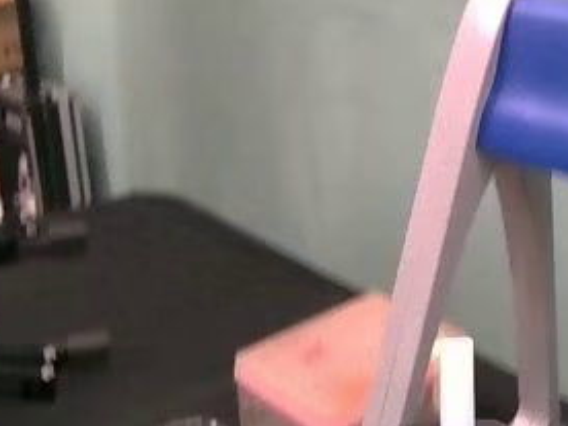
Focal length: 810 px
What's the depth of the spot at pixel x=231, y=208 in this frame?
[A] 684 mm
[B] 5348 mm
[C] 1357 mm
[D] 2694 mm
[C]
What's the depth of the spot at pixel x=206, y=46 in this frame?
[A] 2684 mm
[B] 295 mm
[C] 1286 mm
[D] 616 mm
[C]
What's the depth of the spot at pixel x=233, y=136 in this frame?
[A] 1292 mm
[B] 608 mm
[C] 2743 mm
[D] 287 mm
[A]
What's the depth of the spot at pixel x=297, y=132 in this frame?
[A] 1143 mm
[B] 115 mm
[C] 531 mm
[D] 247 mm
[A]
